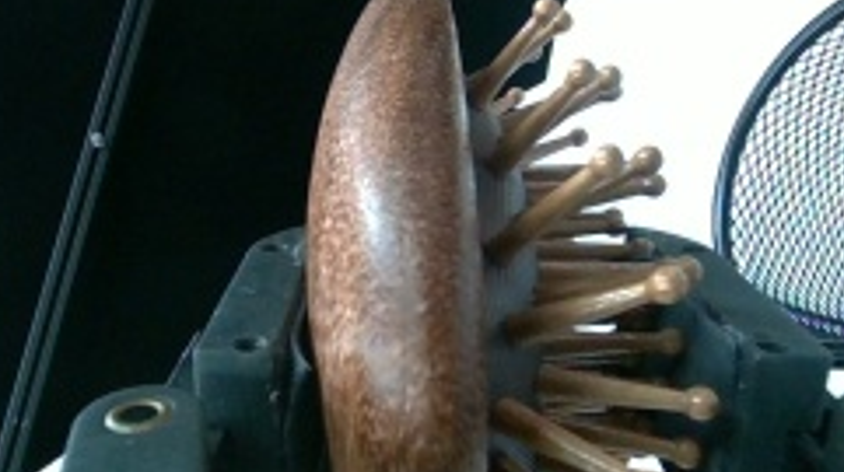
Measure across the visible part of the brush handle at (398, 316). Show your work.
True size ≈ 1.6 cm
Edge pixels: (313, 320), (481, 314)
Size in the image = √((481 − 313)² + (320 − 314)²) = 168 px
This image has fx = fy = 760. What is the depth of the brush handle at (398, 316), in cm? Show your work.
Distance = focal length × true size ÷ size in the image = 760 × 1.6 ÷ 168 = 7.2 cm
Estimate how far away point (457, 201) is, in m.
0.071
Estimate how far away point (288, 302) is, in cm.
8.8
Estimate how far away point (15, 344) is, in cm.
119.1
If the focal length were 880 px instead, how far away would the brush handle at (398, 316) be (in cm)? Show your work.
Distance = focal length × true size ÷ size in the image = 880 × 1.6 ÷ 168 = 8.4 cm
